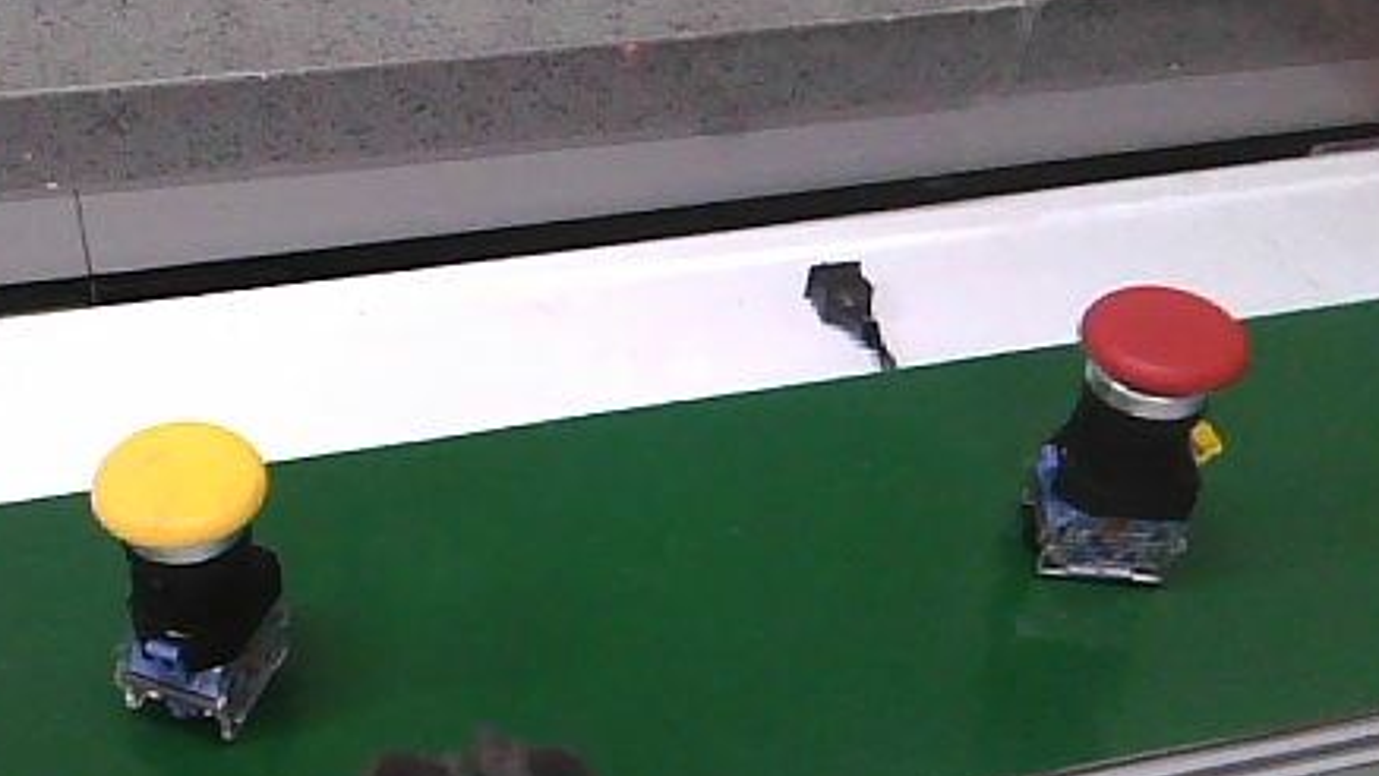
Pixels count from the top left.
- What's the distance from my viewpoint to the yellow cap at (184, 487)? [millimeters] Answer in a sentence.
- The yellow cap at (184, 487) appears at a camera distance of 336 millimeters.
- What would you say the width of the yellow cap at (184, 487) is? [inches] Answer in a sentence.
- Measured across, the yellow cap at (184, 487) comes to 1.5 inches.
